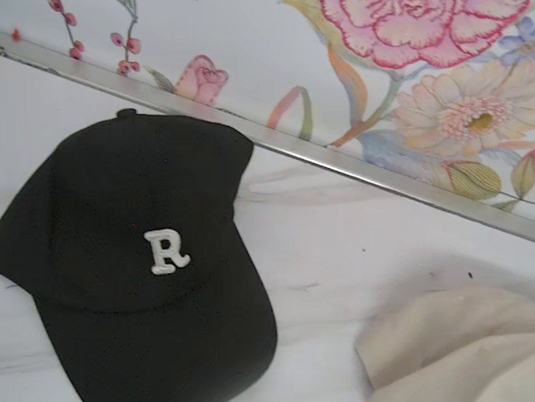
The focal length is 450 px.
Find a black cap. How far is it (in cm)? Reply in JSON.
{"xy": [116, 237], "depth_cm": 32.1}
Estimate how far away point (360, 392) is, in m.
0.362
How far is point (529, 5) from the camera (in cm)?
35.8
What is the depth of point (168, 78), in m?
0.494
